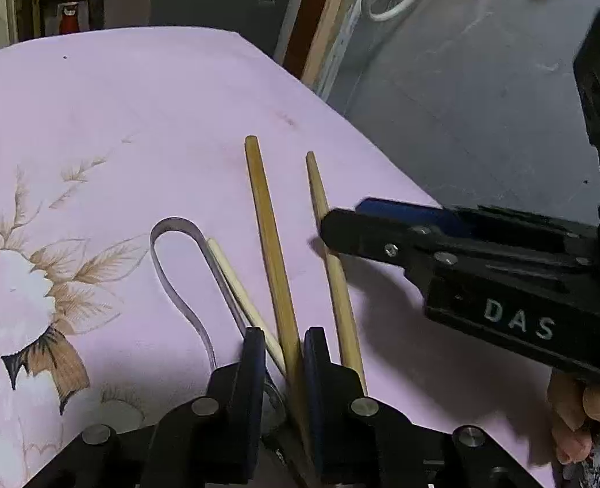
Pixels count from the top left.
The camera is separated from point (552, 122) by 532 mm.
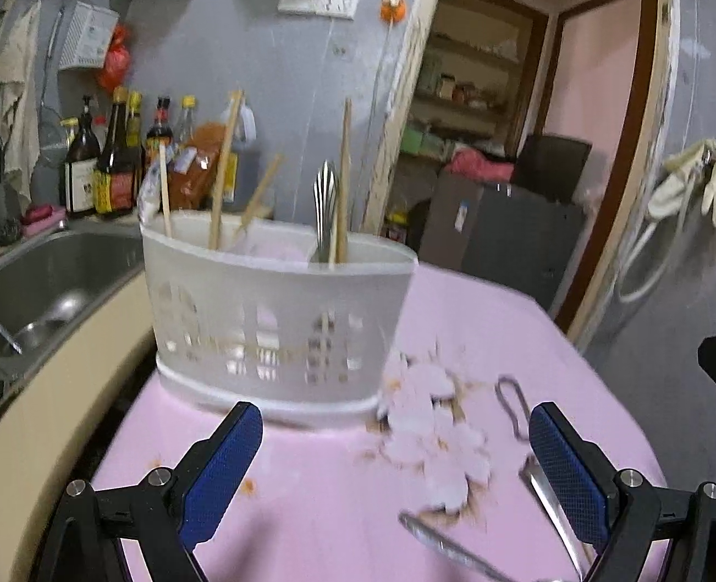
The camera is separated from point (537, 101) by 1538 mm.
